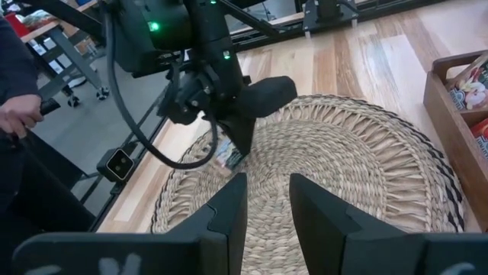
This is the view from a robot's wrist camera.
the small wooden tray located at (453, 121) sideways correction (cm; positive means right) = 20.8
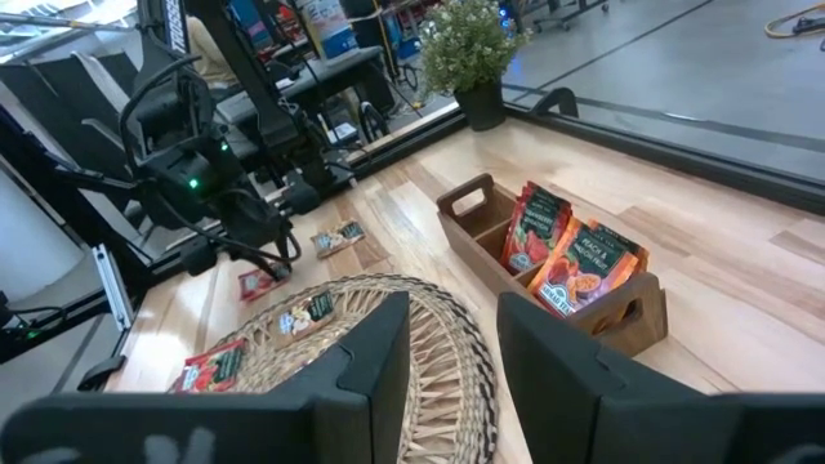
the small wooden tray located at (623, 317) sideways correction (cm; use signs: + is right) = 13.6
